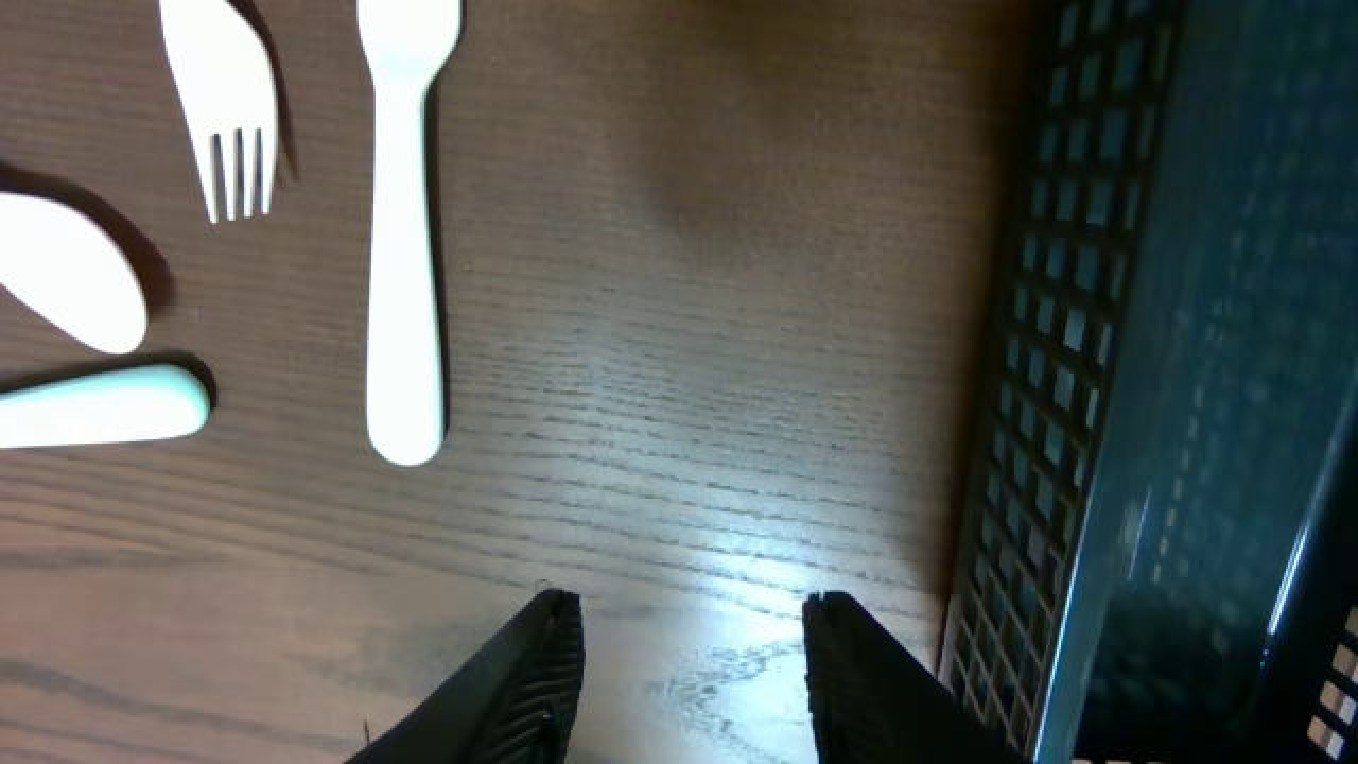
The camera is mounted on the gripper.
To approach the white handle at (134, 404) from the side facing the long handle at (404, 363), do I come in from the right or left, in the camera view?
Right
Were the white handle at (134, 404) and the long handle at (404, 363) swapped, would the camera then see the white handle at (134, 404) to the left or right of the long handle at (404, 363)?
Right
